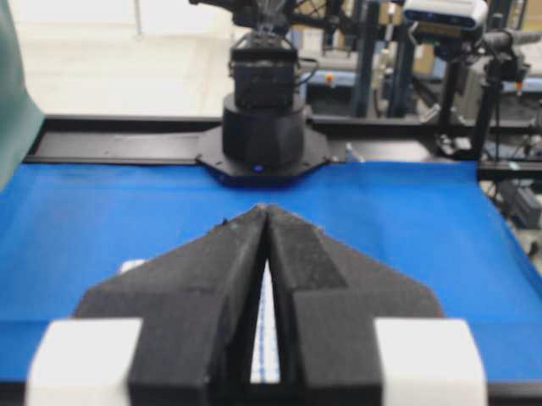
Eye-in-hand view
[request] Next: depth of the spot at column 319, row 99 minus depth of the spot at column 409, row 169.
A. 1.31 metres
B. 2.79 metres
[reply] A
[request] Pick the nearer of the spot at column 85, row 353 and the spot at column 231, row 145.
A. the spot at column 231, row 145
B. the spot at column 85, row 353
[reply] B
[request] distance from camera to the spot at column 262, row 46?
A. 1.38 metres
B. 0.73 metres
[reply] B
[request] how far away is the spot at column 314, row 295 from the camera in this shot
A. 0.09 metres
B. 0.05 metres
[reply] A
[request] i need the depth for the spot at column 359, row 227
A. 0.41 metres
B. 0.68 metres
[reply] B
